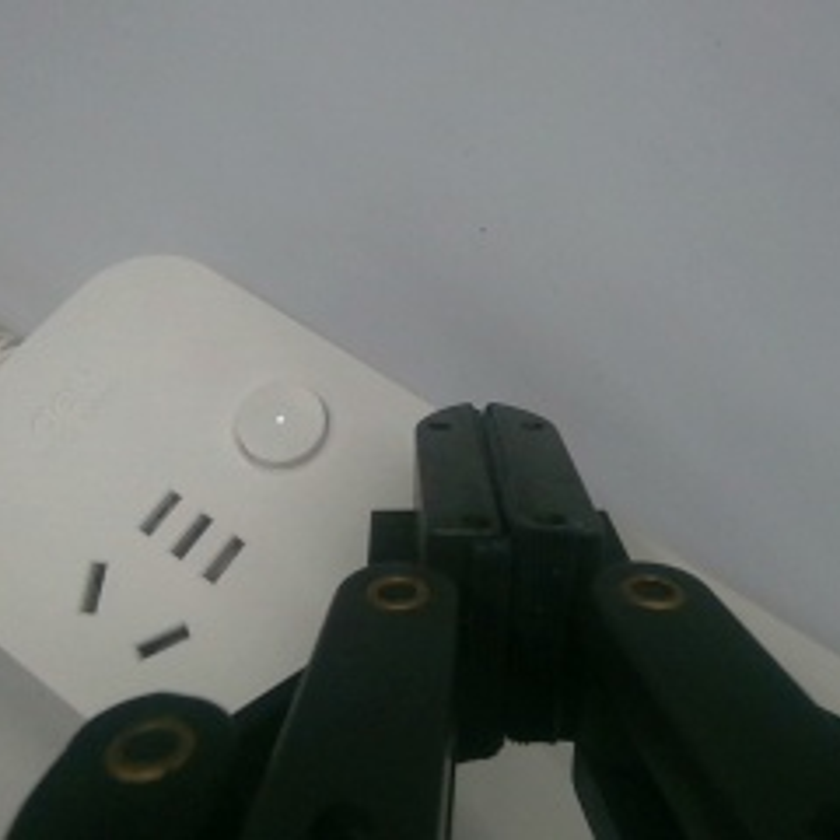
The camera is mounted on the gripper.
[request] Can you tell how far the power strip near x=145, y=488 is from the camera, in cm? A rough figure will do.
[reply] Around 12 cm.
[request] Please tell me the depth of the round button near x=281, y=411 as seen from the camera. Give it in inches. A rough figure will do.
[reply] 5 in, roughly.
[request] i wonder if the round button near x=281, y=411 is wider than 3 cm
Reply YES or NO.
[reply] NO
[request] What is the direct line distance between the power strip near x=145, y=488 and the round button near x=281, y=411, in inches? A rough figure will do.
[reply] Close to 1 in.
